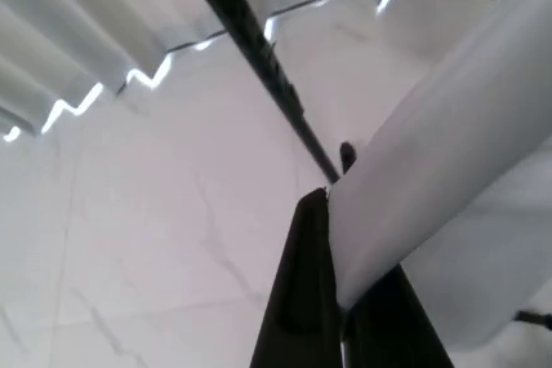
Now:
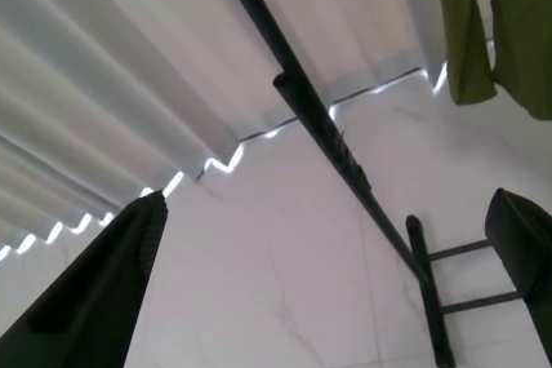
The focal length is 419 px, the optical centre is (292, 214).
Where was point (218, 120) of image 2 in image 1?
[141, 25]
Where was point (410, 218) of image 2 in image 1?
[345, 146]
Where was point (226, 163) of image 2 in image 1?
[151, 76]
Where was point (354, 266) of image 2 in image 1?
[285, 193]
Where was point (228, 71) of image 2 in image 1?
out of view
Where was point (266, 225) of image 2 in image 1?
[195, 147]
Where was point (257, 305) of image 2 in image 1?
[184, 231]
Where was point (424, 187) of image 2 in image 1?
[361, 114]
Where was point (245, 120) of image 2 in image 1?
[174, 28]
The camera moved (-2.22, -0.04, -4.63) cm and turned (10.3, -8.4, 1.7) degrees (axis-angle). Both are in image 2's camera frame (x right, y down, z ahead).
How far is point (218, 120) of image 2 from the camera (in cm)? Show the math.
Match in image 1: (141, 25)
Lens distortion: small
Without the rotation = (141, 25) rotated by (-10.3, 8.4, -1.7) degrees = (210, 118)
Parallax in x = 210 − 218 = -8 px, too small to triangulate
Estimated depth ≈ 152.6 cm
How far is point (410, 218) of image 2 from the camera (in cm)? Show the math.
Match in image 1: (345, 146)
Lens distortion: small
Without the rotation = (345, 146) rotated by (-10.3, 8.4, -1.7) degrees = (407, 219)
Parallax in x = 407 − 410 = -3 px, too small to triangulate
Estimated depth ≈ 112.6 cm
